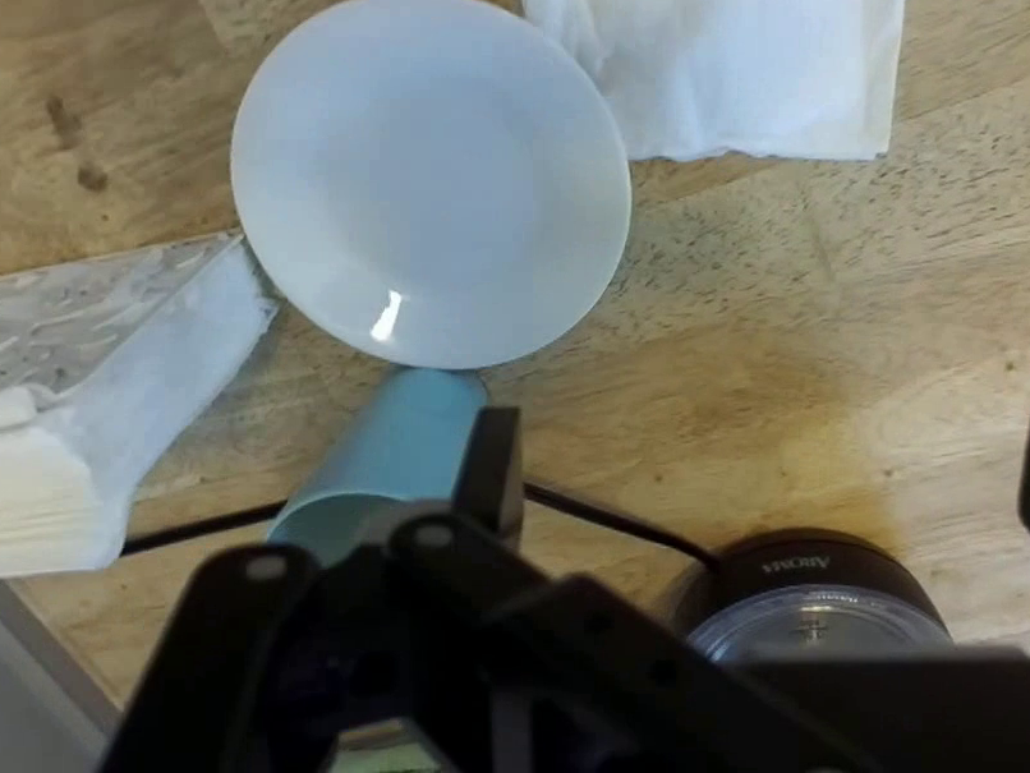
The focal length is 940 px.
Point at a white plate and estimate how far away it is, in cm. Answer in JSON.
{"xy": [432, 179], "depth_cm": 40.2}
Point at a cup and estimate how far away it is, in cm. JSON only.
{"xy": [394, 447], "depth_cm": 35.9}
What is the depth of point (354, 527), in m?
0.352
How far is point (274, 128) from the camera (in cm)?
38.6
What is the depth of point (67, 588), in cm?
53.4
